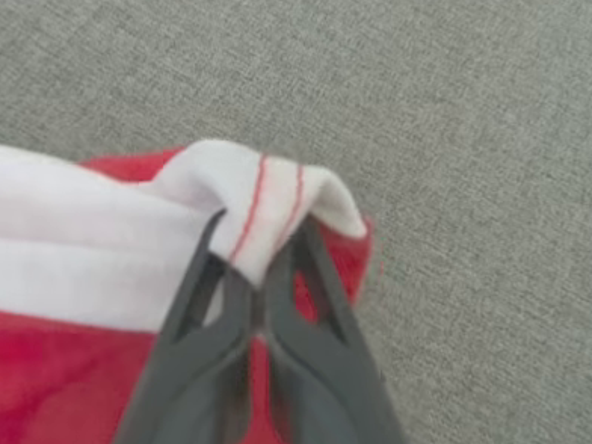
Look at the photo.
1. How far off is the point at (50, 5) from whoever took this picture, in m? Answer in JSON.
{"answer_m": 0.184}
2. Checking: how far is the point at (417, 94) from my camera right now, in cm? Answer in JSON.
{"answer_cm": 19.0}
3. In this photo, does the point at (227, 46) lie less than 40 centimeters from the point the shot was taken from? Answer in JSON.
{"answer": true}
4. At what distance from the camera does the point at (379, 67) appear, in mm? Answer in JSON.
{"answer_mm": 192}
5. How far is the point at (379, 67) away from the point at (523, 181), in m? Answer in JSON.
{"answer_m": 0.047}
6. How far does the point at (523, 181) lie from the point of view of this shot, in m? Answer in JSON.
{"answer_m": 0.184}
